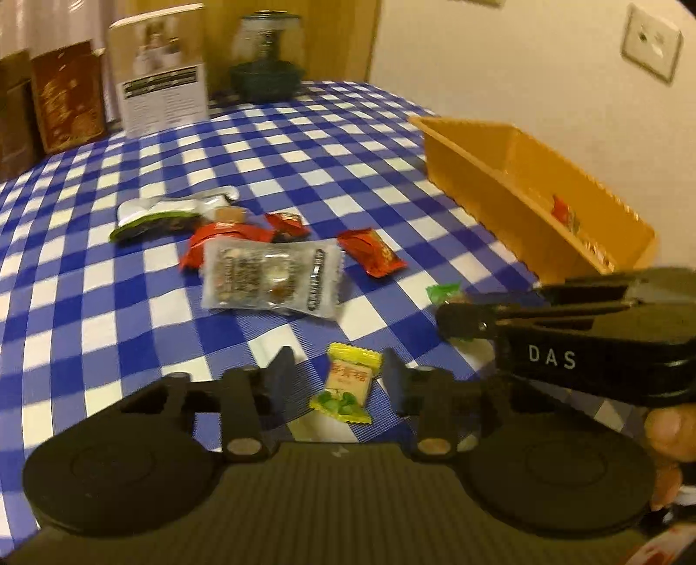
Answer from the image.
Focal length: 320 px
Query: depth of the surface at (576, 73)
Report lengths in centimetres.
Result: About 29.9 cm.
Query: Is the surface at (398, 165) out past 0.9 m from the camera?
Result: No
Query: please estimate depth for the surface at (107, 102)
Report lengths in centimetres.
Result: Approximately 36.6 cm.
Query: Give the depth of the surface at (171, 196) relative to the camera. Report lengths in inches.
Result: Around 11.1 in.
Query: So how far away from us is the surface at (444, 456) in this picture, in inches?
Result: I'd say 2.2 in.
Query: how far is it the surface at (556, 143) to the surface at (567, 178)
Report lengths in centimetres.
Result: About 9.8 cm.
